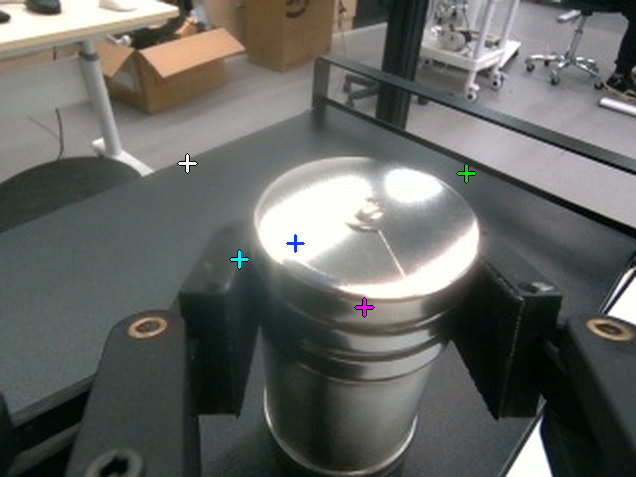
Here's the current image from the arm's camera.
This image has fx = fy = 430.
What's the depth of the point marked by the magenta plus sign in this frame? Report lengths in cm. 6 cm
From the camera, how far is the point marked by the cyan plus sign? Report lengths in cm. 8 cm
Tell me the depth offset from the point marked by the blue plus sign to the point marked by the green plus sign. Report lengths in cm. 18 cm
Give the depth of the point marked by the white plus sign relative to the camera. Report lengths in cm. 23 cm
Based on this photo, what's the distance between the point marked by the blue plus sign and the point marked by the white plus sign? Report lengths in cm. 18 cm
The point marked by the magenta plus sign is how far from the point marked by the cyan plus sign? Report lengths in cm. 3 cm
